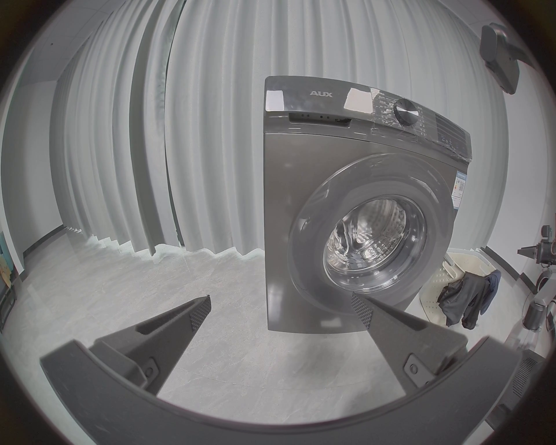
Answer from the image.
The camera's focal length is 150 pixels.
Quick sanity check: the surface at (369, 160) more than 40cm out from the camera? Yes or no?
no
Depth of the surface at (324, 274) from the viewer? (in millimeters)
I'd estimate 386mm.
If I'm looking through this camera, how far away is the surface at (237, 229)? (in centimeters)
97.0cm.
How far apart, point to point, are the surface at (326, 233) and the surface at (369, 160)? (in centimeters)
It comes to 17.8cm.
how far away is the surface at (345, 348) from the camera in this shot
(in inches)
Close to 18.8in.
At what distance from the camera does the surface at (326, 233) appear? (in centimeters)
Somewhere near 33.0cm.
